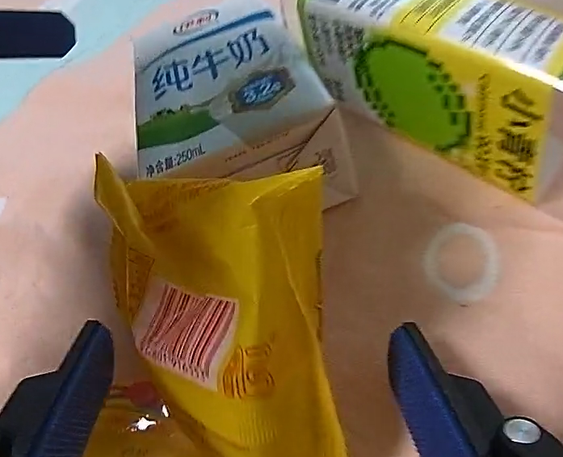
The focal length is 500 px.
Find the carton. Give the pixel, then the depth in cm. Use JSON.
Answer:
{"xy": [222, 102], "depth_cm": 15.7}

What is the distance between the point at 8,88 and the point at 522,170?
1.188ft

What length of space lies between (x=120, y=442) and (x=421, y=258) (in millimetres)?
106

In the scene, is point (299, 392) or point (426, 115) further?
point (426, 115)

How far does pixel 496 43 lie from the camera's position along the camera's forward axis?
0.125 m

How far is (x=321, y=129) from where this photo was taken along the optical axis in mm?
145

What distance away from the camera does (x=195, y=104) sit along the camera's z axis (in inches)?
6.36

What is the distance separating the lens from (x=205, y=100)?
0.529 feet

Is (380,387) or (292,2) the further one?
(292,2)

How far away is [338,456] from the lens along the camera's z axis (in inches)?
3.98

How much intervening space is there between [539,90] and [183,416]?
121 millimetres

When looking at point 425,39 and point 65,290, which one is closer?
point 425,39

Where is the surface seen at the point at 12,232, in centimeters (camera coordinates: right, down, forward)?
(-13.2, 0.3, 22.0)

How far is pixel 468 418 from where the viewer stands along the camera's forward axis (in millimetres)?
81

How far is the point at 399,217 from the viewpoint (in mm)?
164

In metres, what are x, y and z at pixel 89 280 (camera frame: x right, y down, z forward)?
(-0.075, 0.021, 0.185)

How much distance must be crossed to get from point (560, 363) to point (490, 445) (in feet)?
0.198

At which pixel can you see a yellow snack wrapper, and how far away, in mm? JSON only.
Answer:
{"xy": [222, 320], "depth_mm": 98}

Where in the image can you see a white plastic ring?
(462, 263)

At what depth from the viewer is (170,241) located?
0.372ft
